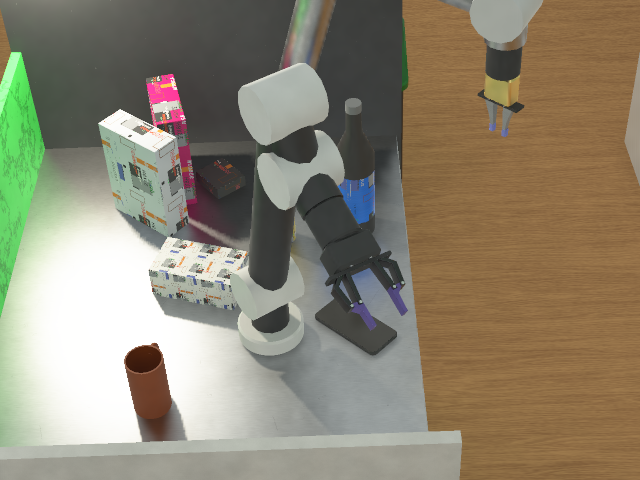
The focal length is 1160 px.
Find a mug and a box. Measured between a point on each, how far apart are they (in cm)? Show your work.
Mug: at (148, 381), depth ≈ 190.6 cm
Box: at (196, 272), depth ≈ 213.8 cm
Offset in the image plane ≈ 18.1 cm
Depth offset = 213.8 - 190.6 = 23.2 cm
Straight-line distance = sqrt(offset in the image plane^2 + depth offset^2) = sqrt(18.1^2 + 23.2^2) = 29.4 cm
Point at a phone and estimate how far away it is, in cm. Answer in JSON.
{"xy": [356, 328], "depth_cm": 209.6}
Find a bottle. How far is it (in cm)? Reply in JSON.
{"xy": [358, 167], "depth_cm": 216.8}
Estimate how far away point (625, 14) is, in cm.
454.9
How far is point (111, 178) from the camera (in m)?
2.329
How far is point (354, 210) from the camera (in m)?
2.237
